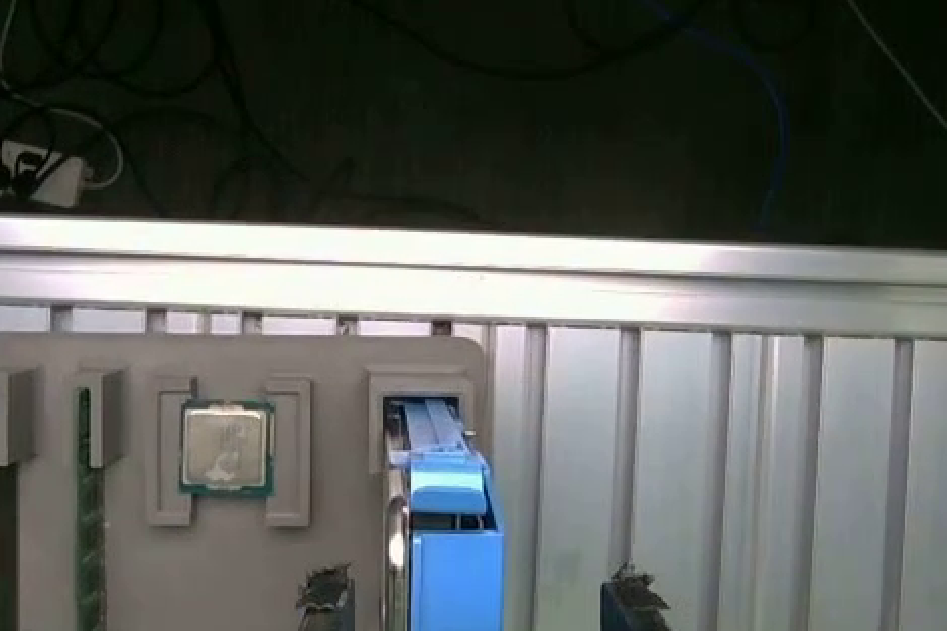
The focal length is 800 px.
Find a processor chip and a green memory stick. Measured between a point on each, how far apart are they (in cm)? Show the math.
Processor chip: pixel (226, 450), depth ≈ 31.1 cm
Green memory stick: pixel (87, 531), depth ≈ 30.4 cm
Difference in the image plane ≈ 6.0 cm
Depth difference = 31.1 - 30.4 = 0.7 cm
Distance = √(difference in the image plane² + depth difference²) = √(6.0² + 0.7²) = 6.0 cm
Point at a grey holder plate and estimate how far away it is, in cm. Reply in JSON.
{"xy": [146, 627], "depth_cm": 32.4}
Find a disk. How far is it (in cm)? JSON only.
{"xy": [442, 551], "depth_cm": 17.5}
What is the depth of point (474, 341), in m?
0.327
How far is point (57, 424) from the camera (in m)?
0.320
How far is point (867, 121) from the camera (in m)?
1.161
